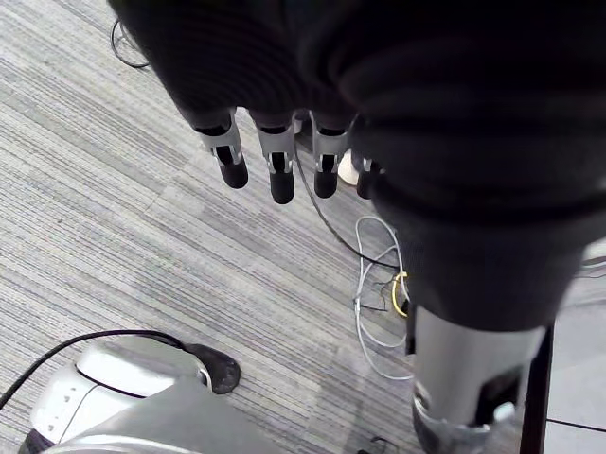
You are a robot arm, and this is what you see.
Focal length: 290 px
- Which is more close to camera, point (x=222, y=359) or point (x=120, y=113)?
= point (x=222, y=359)
- Estimate how far from the lens the grey plank floor at (x=113, y=227) is. Give it in centimetres.
= 54.1
- Estimate how far from the lens point (x=87, y=393) is. Give it in centimetres.
= 24.2
- Calculate the distance from point (x=120, y=113) to the grey plank floor at (x=113, y=227). Give it in centimetres.
= 26.4
